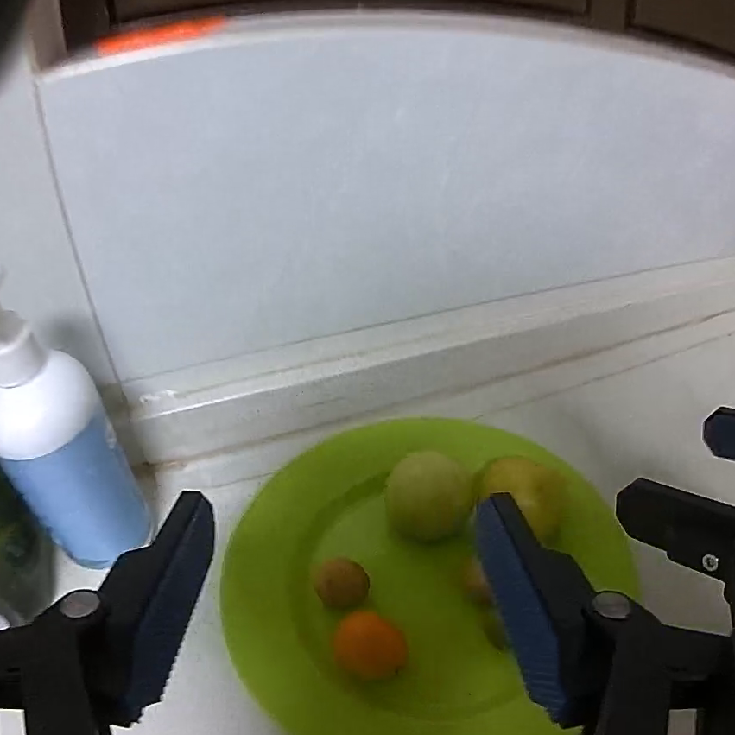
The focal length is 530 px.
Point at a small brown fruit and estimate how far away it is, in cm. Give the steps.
Position in the image: (342, 580)
Opposite edges: (313, 585), (370, 585)
Size in the image = 370 - 313 = 57 px
Physical size ≈ 2.8 cm
Distance = focal length * physical size / size in the image = 530 * 2.8 / 57 = 26.0 cm
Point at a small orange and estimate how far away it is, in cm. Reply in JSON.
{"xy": [369, 643], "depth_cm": 21.6}
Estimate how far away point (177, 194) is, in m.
0.25
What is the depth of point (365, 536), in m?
0.29
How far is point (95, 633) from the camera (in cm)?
6.7
